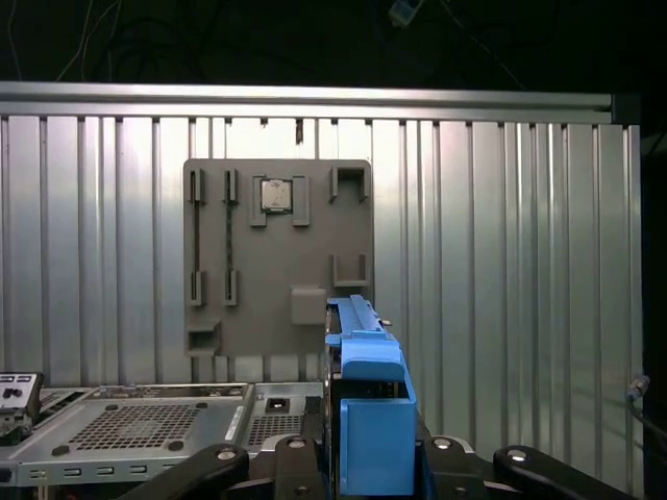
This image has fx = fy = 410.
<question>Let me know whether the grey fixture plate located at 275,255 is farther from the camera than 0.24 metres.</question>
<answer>yes</answer>
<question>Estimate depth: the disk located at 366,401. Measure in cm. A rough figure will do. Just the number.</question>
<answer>11</answer>
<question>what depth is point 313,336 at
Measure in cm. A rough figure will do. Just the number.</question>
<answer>46</answer>
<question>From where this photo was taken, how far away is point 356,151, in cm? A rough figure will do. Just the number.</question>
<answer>48</answer>
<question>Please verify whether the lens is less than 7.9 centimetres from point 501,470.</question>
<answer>no</answer>
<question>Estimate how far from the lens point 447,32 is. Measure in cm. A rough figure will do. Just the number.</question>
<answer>134</answer>
